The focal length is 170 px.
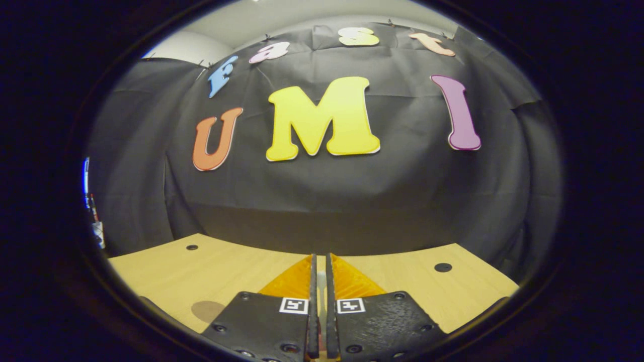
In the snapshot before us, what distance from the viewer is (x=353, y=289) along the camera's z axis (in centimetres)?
8.1

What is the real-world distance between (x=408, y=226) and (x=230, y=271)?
21.65 inches

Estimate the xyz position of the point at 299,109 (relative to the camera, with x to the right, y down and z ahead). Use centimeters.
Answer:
(-7.8, -28.2, 47.2)

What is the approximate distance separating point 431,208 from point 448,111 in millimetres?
351

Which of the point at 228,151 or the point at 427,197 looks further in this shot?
the point at 228,151

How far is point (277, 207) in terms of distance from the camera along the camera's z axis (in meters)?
0.475

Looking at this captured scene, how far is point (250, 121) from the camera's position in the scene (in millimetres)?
510

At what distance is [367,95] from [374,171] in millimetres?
278

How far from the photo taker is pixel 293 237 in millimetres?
484

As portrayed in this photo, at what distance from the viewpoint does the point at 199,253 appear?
1.330 feet

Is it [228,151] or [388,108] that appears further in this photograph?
[228,151]

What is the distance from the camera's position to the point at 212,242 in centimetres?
52.5

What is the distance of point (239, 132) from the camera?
1.678ft

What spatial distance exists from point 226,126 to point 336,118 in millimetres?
442

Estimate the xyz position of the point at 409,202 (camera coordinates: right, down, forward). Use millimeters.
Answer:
(243, 55, 407)

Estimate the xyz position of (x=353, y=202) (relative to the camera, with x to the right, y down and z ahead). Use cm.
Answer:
(8.5, 5.5, 43.5)

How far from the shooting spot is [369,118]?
1.386ft

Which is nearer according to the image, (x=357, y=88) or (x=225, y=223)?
(x=357, y=88)

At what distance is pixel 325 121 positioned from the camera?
45.3cm

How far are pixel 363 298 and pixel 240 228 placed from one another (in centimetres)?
56.1

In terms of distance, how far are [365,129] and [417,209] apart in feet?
0.993
